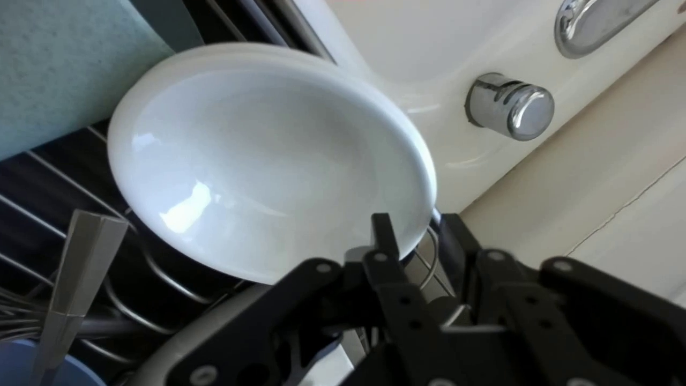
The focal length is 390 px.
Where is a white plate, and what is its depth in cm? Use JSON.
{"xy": [263, 149], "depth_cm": 17.2}
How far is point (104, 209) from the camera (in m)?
0.235
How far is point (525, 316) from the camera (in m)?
0.091
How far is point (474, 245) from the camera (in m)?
0.139
